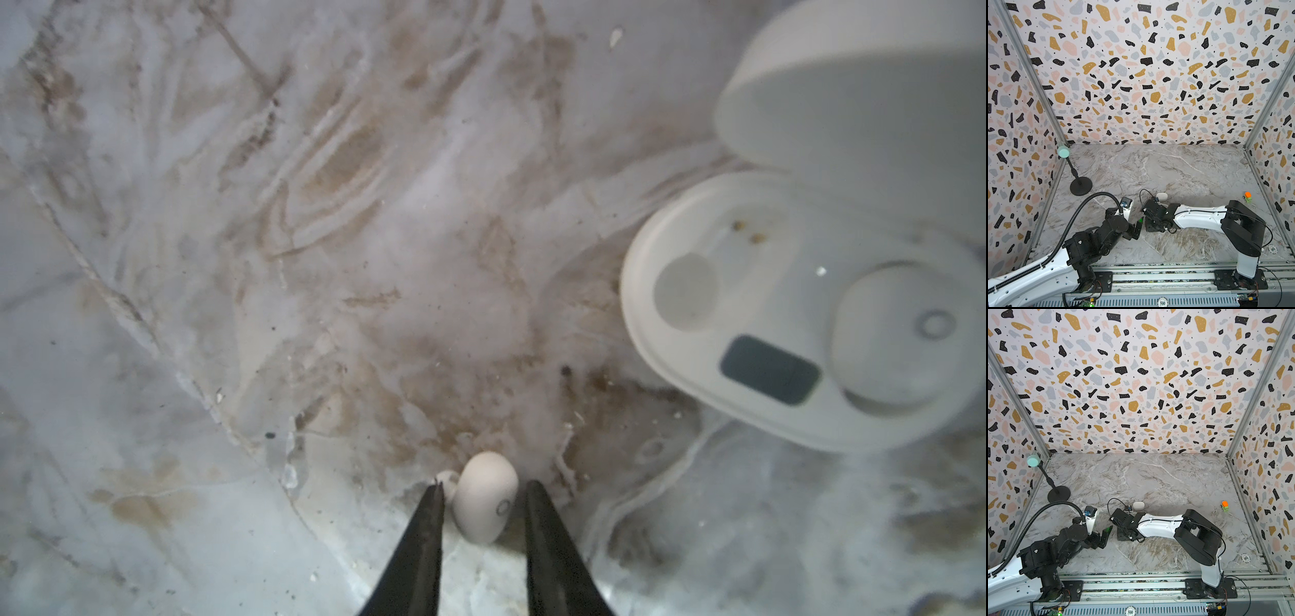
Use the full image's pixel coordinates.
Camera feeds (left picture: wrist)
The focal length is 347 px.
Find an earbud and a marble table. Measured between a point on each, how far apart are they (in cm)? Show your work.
Earbud: at (487, 503), depth ~ 9.1 cm
Marble table: at (268, 268), depth ~ 10.8 cm
Difference across the image ~ 9.1 cm
Depth difference = 10.8 - 9.1 = 1.7 cm
Distance = sqrt(difference across the image**2 + depth difference**2) = sqrt(9.1**2 + 1.7**2) = 9.3 cm
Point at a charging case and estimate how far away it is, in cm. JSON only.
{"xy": [693, 374], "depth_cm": 6.7}
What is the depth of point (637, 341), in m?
0.070
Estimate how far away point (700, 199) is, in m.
0.064
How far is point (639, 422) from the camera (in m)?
0.088
